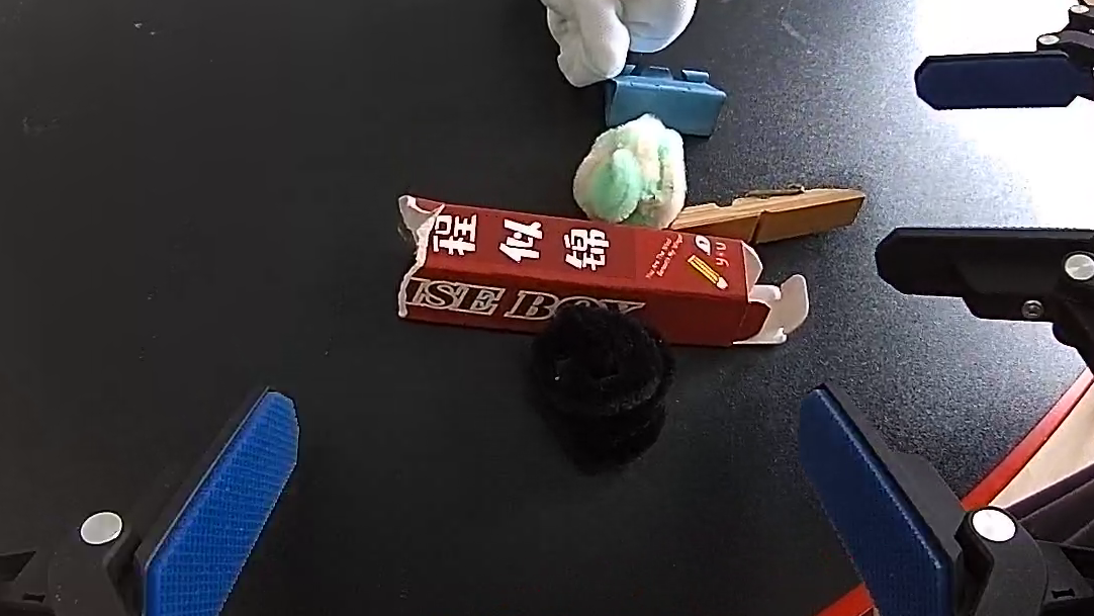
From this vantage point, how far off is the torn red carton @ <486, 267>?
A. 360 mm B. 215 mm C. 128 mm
C.
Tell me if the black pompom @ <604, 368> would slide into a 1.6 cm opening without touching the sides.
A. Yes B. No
B.
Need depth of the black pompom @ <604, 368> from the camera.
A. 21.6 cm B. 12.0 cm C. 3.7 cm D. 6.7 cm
B.
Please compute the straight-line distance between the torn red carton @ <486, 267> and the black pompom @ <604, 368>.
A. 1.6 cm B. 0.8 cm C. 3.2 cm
C.
